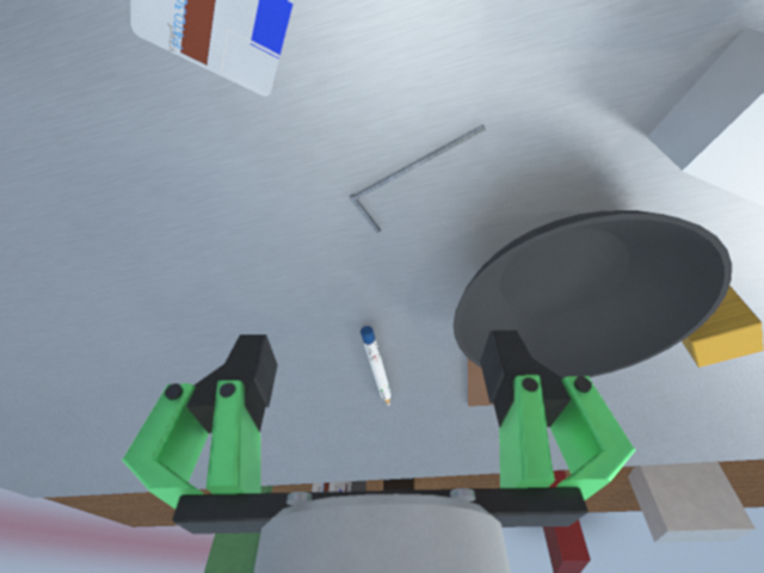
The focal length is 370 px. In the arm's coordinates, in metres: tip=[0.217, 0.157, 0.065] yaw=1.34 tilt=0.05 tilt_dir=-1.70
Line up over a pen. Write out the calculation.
Pen: at (376, 362)
Where the gripper would land: (385, 195)
Gap right in the image ≈ -0.005 m
Gap up in the image ≈ -0.144 m
Image right, in the arm's axes = (cos(yaw), sin(yaw)) = (cos(1.34), sin(1.34)) = (0.229, 0.973)
Image up, in the arm's axes = (-sin(yaw), cos(yaw)) = (-0.973, 0.229)
Move = gap right · image right + gap up · image up = -0.005 · (0.229, 0.973) + (-0.144) · (-0.973, 0.229) = (0.139, -0.038) m
New position = tip + move = (0.217, 0.157) + (0.139, -0.038) = (0.356, 0.119) m
Distance to move = √(0.139² + (-0.038)²) = 0.144 m
Lined up to begin with (within 0.02 m)? 0.144 ≥ 0.02, so no
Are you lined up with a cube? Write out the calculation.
Cube: at (726, 333)
Where the gripper would land: (385, 195)
Gap right in the image ≈ 0.197 m
Gap up in the image ≈ -0.067 m
Image right, in the arm's axes = (cos(yaw), sin(yaw)) = (cos(1.34), sin(1.34)) = (0.229, 0.973)
Image up, in the arm's axes = (-sin(yaw), cos(yaw)) = (-0.973, 0.229)
Move = gap right · image right + gap up · image up = 0.197 · (0.229, 0.973) + (-0.067) · (-0.973, 0.229) = (0.110, 0.176) m
New position = tip + move = (0.217, 0.157) + (0.110, 0.176) = (0.327, 0.333) m
Distance to move = √(0.110² + 0.176²) = 0.208 m
Lined up (within 0.02 m)? 0.208 ≥ 0.02, so no
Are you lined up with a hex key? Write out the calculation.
Hex key: at (408, 168)
Where the gripper would land: (385, 195)
Gap right in the image ≈ 0.012 m
Gap up in the image ≈ 0.016 m
Image right, in the arm's axes = (cos(yaw), sin(yaw)) = (cos(1.34), sin(1.34)) = (0.229, 0.973)
Image up, in the arm's axes = (-sin(yaw), cos(yaw)) = (-0.973, 0.229)
Move = gap right · image right + gap up · image up = 0.012 · (0.229, 0.973) + 0.016 · (-0.973, 0.229) = (-0.013, 0.015) m
New position = tip + move = (0.217, 0.157) + (-0.013, 0.015) = (0.204, 0.172) m
Distance to move = √((-0.013)² + 0.015²) = 0.01985 m
Lined up (within 0.02 m)? 0.01985 < 0.02, so yes
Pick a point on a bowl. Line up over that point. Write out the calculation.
Bowl: at (597, 290)
Where the gripper would land: (385, 195)
Gap right in the image ≈ 0.134 m
Gap up in the image ≈ -0.064 m
Image right, in the arm's axes = (cos(yaw), sin(yaw)) = (cos(1.34), sin(1.34)) = (0.229, 0.973)
Image up, in the arm's axes = (-sin(yaw), cos(yaw)) = (-0.973, 0.229)
Move = gap right · image right + gap up · image up = 0.134 · (0.229, 0.973) + (-0.064) · (-0.973, 0.229) = (0.093, 0.116) m
New position = tip + move = (0.217, 0.157) + (0.093, 0.116) = (0.310, 0.273) m
Distance to move = √(0.093² + 0.116²) = 0.149 m
Lined up to begin with (within 0.02 m)? 0.149 ≥ 0.02, so no
